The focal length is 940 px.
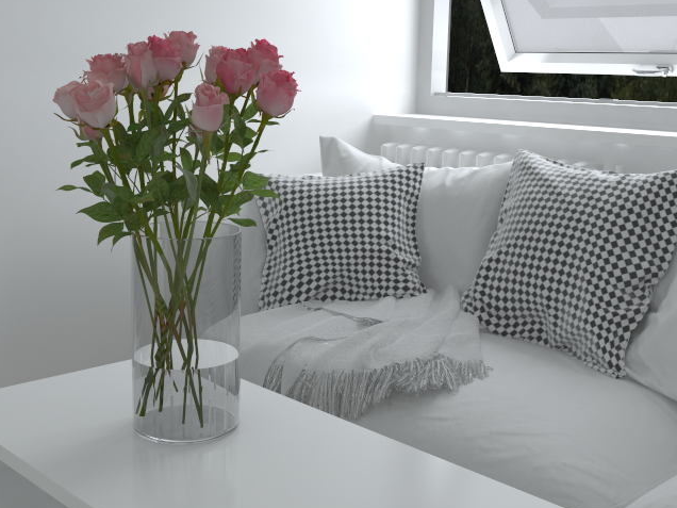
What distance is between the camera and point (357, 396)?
189 centimetres

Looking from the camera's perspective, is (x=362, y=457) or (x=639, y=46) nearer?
(x=362, y=457)

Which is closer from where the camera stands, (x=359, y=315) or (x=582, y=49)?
(x=359, y=315)

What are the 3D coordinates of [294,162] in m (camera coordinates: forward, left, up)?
(2.90, 0.14, 0.28)

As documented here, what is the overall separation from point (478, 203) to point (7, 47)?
1.21 metres

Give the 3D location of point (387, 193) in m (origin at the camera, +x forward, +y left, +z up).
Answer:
(2.40, -0.13, 0.15)

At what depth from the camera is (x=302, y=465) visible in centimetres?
134

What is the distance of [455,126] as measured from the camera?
287 cm

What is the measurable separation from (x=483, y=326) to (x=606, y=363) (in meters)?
0.36

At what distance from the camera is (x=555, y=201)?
2172mm

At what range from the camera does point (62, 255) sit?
2.41 metres

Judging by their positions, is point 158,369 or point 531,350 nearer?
point 158,369

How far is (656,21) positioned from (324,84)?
1060mm

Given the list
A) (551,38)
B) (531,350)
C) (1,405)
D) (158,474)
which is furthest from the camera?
(551,38)

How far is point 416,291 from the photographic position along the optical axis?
2357mm

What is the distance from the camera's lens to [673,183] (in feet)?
6.77

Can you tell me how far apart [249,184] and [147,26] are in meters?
1.31

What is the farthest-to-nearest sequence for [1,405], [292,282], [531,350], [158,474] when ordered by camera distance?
[292,282] → [531,350] → [1,405] → [158,474]

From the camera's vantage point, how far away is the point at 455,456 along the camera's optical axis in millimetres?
1706

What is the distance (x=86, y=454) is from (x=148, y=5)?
1.45m

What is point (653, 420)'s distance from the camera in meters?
1.78

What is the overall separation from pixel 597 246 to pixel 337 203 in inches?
26.2

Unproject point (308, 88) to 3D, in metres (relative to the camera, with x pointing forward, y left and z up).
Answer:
(2.89, 0.09, 0.51)
